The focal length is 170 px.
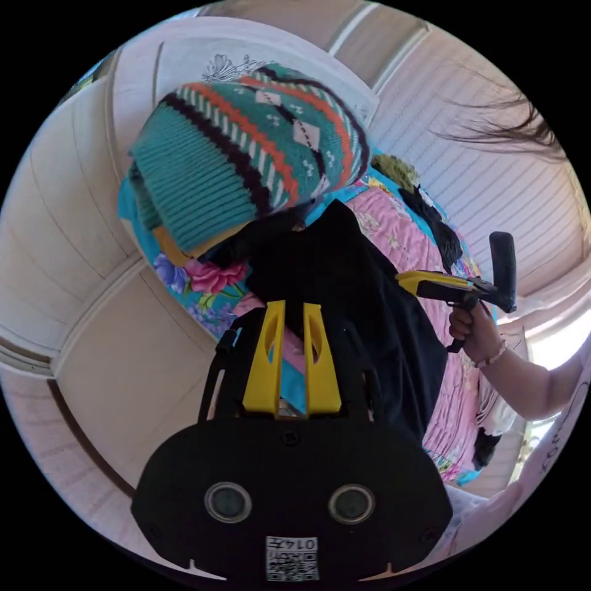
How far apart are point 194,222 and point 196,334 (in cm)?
82.2

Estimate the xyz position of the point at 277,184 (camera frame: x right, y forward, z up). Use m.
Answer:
(-0.024, 0.188, 0.147)

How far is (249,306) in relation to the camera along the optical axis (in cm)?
30.4

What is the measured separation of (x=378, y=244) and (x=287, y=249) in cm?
34.9

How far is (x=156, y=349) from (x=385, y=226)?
1.236 m

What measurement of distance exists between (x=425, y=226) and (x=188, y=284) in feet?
3.973

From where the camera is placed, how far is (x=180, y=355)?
30.00 inches

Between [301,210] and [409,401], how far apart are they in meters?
0.556

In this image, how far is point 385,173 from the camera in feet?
3.009

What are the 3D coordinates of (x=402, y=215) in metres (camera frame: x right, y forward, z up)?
(0.529, 0.704, 0.430)

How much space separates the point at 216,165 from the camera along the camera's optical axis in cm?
16.1

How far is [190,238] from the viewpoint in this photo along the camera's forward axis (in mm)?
180

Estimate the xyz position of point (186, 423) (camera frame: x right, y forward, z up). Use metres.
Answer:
(-0.577, 0.660, -0.633)

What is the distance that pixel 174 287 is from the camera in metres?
0.328

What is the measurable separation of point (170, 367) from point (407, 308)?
1.055 meters

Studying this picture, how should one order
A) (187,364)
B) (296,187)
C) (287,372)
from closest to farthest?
(296,187) < (287,372) < (187,364)

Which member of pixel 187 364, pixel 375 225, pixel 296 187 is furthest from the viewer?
pixel 187 364

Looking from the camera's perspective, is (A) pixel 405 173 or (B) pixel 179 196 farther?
(A) pixel 405 173

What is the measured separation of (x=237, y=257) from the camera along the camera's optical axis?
0.318 metres

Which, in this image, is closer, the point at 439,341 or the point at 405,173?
the point at 439,341

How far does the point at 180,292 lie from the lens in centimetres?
33.2

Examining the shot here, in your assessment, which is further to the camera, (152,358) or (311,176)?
(152,358)

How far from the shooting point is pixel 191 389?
725mm
